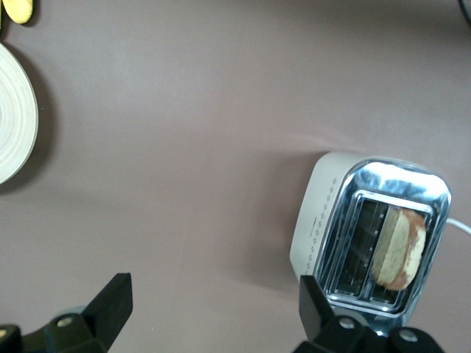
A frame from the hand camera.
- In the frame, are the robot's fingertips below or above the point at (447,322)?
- above
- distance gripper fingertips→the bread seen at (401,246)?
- 294 mm
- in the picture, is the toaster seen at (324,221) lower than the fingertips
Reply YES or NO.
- NO
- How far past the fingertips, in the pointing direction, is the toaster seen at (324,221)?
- 234 mm
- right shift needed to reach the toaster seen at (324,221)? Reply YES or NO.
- YES
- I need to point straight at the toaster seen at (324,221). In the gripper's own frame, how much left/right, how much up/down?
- 135 mm right; 30 mm down
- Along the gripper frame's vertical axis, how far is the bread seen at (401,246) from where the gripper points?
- 50 mm down
